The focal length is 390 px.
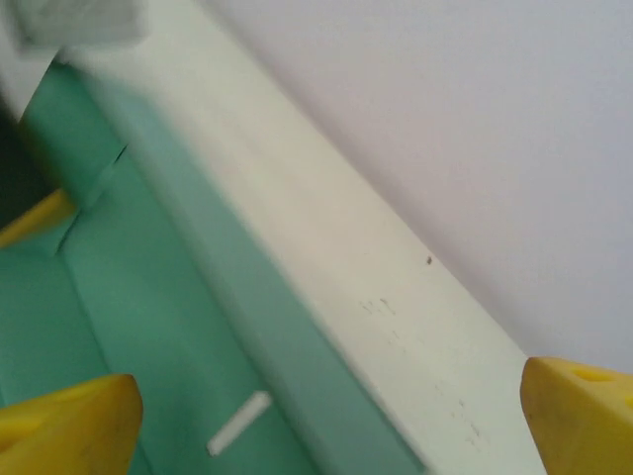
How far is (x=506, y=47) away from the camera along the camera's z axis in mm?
321

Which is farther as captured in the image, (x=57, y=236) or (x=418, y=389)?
(x=418, y=389)

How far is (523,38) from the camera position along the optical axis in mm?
313

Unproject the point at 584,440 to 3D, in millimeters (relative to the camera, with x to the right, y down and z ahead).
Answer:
(50, 39, 73)

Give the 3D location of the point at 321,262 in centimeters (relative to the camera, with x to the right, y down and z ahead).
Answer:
(0.3, 2.4, 35.6)

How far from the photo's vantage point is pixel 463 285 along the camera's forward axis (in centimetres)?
48.4

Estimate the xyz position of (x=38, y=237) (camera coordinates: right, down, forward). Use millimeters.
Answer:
(-120, 0, 164)

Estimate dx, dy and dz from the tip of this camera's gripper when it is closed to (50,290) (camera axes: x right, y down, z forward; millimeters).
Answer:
(-119, -12, 76)

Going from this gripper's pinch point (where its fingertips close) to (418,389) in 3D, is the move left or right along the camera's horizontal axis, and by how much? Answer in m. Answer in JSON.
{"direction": "right", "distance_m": 0.090}

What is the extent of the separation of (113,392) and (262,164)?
1.015ft

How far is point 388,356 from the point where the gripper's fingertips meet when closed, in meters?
0.27

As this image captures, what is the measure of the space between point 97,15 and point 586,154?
14.38 inches

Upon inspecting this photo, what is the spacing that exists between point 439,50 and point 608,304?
0.30 meters

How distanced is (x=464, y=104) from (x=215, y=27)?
0.29 metres

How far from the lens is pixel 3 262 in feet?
0.51

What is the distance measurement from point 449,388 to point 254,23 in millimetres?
439

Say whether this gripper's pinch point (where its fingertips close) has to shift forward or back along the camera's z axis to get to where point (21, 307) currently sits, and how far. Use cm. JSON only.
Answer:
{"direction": "forward", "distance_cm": 6.6}

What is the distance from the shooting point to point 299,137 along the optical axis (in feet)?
1.44

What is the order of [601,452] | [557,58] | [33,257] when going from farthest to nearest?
1. [557,58]
2. [33,257]
3. [601,452]

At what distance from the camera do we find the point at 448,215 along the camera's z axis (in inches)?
16.43

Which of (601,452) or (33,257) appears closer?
(601,452)

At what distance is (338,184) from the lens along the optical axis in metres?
0.44

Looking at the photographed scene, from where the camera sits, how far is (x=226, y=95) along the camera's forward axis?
0.40 metres

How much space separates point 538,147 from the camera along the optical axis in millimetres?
344

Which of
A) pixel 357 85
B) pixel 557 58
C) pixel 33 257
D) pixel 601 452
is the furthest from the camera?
pixel 357 85

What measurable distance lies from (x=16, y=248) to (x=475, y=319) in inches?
17.94
